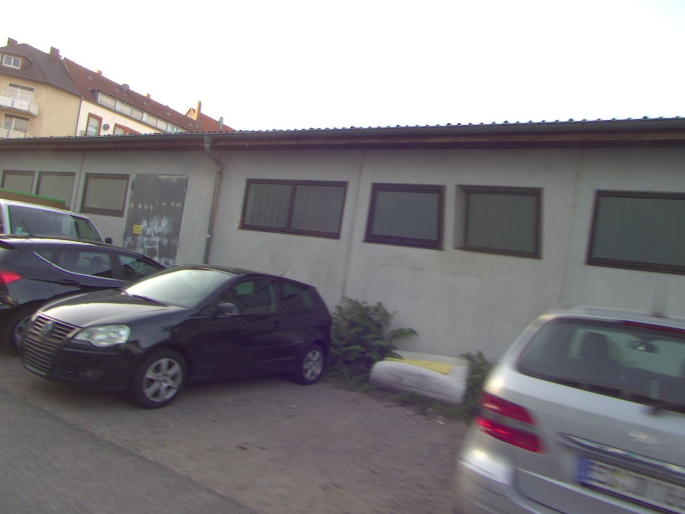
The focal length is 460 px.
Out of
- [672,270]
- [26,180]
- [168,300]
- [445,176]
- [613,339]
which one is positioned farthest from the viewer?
[26,180]

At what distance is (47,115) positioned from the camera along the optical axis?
46732mm

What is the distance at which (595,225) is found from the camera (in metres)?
6.21

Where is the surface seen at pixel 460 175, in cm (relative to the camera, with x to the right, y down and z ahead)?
(190, -125, 732)

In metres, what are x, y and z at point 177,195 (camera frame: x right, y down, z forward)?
(-3.75, -1.34, 10.80)

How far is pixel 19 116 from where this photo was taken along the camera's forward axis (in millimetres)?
46085

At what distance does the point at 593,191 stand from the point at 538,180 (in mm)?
762

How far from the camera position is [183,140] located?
10.3 m

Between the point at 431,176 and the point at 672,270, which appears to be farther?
the point at 431,176

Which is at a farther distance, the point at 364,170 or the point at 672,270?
the point at 364,170

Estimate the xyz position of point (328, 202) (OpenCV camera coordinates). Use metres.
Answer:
(-0.25, -0.96, 8.58)

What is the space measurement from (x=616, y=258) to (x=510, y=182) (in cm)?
183

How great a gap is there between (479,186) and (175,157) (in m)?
7.21

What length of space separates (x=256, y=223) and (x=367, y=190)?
8.40ft

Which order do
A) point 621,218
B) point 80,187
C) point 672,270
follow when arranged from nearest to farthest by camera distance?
1. point 672,270
2. point 621,218
3. point 80,187

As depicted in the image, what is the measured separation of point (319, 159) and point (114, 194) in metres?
6.20

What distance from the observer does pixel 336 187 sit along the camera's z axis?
8567 millimetres

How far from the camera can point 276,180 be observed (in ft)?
30.6

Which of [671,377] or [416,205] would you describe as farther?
[416,205]

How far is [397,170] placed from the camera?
7916 millimetres

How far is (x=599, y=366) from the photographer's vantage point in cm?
223

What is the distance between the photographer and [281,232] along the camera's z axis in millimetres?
9089

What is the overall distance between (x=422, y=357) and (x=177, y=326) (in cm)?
388
